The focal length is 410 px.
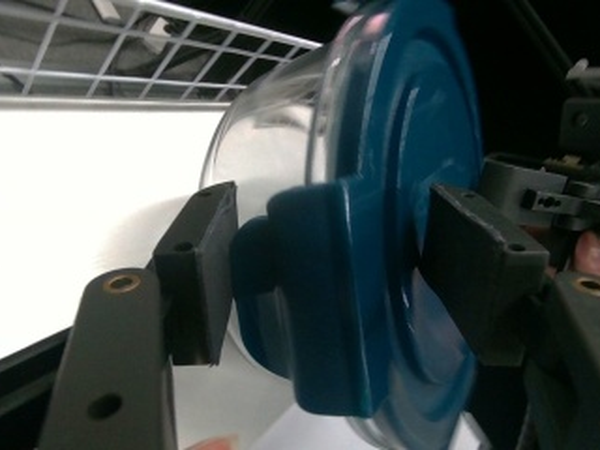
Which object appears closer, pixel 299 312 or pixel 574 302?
pixel 574 302

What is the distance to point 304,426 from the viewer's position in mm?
404

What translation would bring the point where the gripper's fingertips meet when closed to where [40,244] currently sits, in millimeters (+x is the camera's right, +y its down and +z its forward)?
(-204, 8, 187)

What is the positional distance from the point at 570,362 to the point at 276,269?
0.062 m

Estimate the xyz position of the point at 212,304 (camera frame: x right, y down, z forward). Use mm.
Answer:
(-18, 17, 84)

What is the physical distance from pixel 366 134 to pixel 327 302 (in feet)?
0.133

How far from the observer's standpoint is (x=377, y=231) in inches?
3.97

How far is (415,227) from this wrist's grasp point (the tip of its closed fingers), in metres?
0.028

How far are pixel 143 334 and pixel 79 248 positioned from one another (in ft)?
0.972

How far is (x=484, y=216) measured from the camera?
0.291ft

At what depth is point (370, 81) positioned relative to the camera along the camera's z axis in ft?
0.321

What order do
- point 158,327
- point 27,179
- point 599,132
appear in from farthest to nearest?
point 27,179 → point 599,132 → point 158,327

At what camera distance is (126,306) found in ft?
0.225

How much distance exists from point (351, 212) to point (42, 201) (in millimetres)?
305

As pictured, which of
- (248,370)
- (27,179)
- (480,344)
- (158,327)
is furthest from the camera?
(248,370)

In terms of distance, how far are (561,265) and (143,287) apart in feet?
0.750

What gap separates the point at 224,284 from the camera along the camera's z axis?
9.6 cm

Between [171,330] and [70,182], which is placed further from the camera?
[70,182]

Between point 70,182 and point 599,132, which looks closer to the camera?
point 599,132

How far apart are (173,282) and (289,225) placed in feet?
0.093

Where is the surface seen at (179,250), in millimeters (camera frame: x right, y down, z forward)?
(-24, 5, 82)

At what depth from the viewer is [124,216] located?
1.156 ft

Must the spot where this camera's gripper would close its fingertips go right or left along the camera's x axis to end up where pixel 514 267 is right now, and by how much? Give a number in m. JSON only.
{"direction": "right", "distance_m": 0.030}

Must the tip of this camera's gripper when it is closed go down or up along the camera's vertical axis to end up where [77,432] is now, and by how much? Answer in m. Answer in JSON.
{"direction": "down", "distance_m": 0.018}

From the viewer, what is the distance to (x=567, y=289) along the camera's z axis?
70 millimetres

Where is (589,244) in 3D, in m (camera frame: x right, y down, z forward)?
(0.148, 0.010, 0.205)

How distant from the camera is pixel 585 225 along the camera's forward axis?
17.8cm
